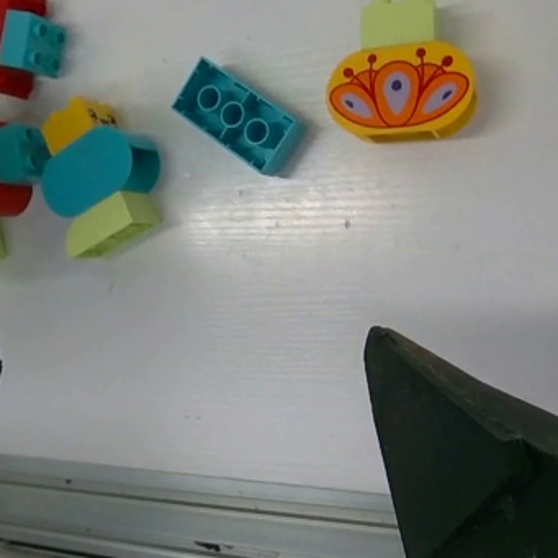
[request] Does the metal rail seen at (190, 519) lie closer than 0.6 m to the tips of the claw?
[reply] yes
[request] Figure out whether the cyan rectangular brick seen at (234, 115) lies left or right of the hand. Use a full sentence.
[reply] To bring the tool in line with the cyan rectangular brick seen at (234, 115), nudge it right.
